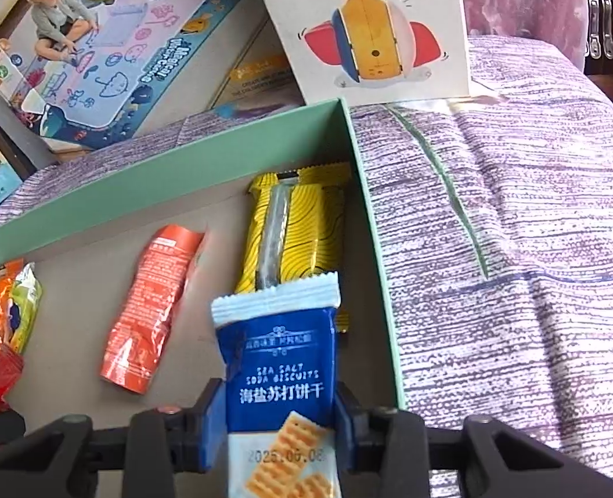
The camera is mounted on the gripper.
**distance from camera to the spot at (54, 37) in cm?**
32.3 cm

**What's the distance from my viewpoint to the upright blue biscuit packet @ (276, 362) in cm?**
13.0 cm

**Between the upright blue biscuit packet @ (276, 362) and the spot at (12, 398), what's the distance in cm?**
26.6 cm

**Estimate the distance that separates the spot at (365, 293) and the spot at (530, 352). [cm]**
9.2 cm

